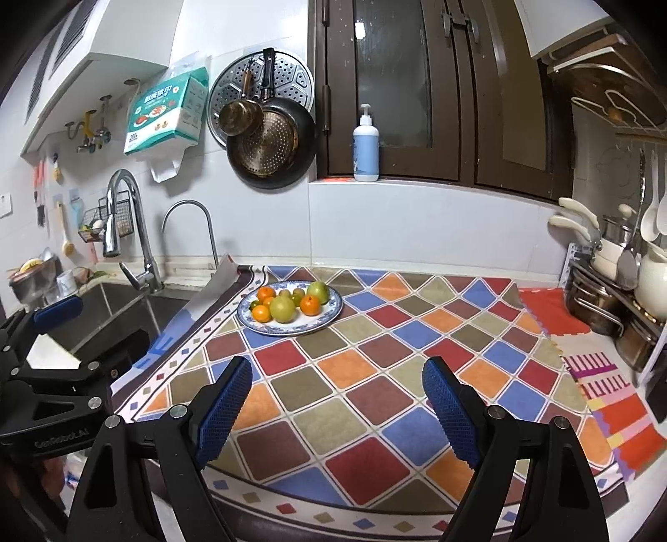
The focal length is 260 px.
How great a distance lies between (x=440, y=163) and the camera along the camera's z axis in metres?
0.555

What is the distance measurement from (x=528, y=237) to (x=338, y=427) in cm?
62.9

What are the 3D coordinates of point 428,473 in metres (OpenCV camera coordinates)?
(0.098, 0.201, 0.210)

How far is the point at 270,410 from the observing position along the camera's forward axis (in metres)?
0.300

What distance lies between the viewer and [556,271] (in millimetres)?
543

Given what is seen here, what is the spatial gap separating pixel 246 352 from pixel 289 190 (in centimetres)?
38.3

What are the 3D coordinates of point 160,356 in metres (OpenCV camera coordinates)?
(-0.337, 0.132, 0.391)

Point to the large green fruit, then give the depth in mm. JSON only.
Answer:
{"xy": [282, 309], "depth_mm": 465}

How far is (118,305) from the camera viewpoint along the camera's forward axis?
577 millimetres

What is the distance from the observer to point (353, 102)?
0.518 metres

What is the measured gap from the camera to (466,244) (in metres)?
0.567

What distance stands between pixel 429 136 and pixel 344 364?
0.565 metres

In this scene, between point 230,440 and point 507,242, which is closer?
point 230,440

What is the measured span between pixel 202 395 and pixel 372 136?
577 mm

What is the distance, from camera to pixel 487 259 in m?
0.572

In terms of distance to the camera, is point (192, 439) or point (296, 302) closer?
point (192, 439)

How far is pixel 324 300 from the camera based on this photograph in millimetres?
529

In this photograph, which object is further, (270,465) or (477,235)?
(477,235)
